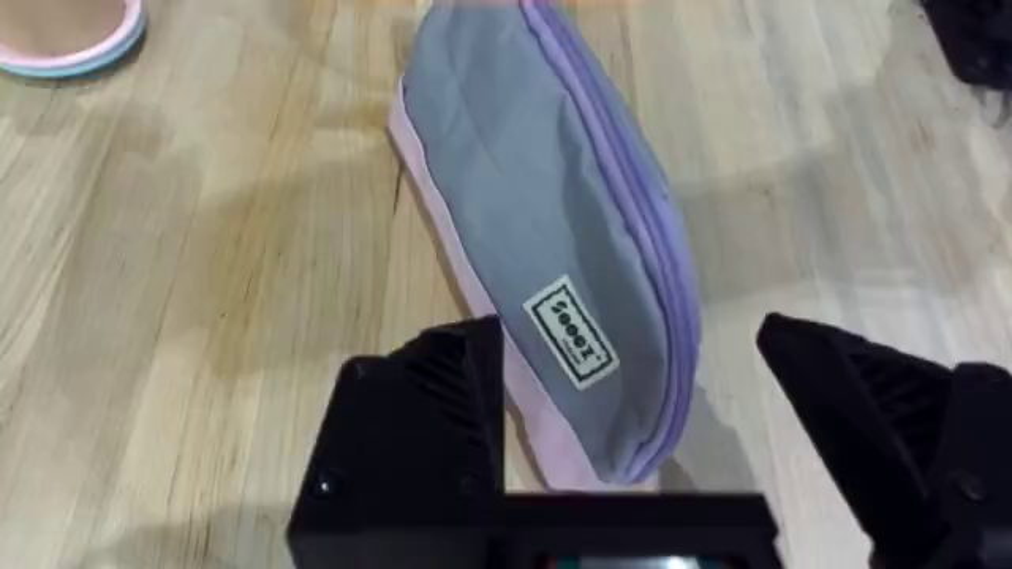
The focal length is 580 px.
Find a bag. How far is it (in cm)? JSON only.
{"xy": [532, 163], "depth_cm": 20.8}
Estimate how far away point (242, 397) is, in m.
0.24
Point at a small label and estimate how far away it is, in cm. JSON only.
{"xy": [571, 331], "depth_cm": 20.5}
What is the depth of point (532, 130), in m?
0.21
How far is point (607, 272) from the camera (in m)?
0.19
